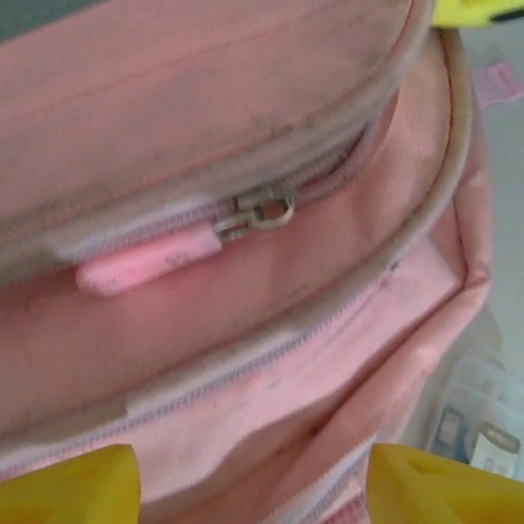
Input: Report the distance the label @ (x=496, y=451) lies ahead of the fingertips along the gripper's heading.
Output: 110 mm
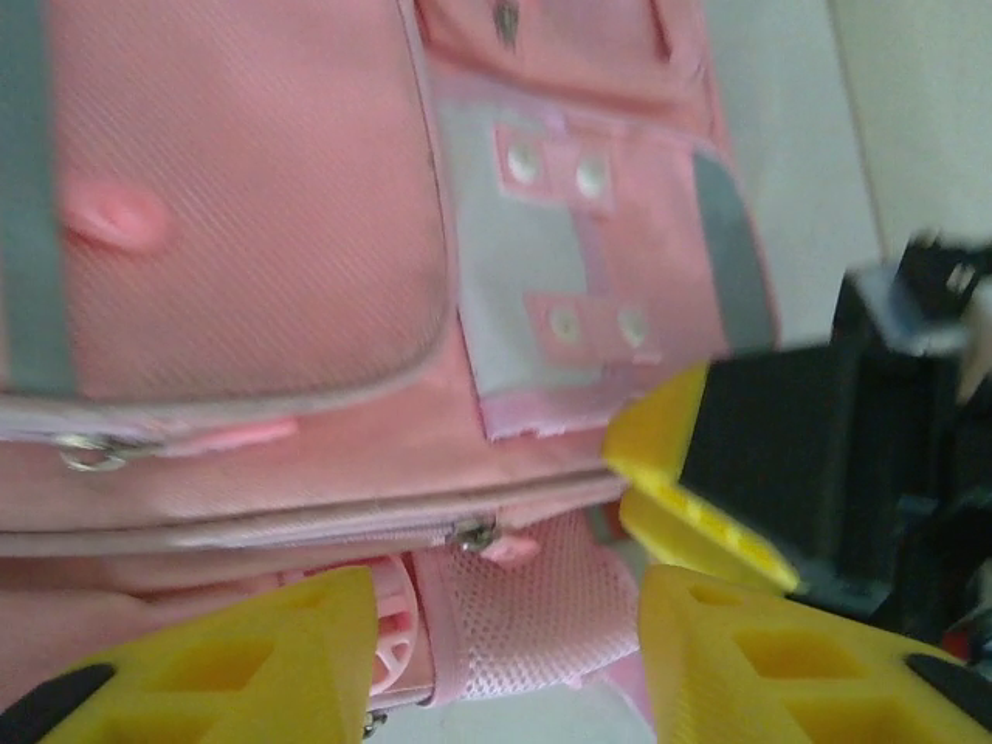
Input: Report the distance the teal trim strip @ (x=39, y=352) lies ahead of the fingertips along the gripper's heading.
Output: 35 mm
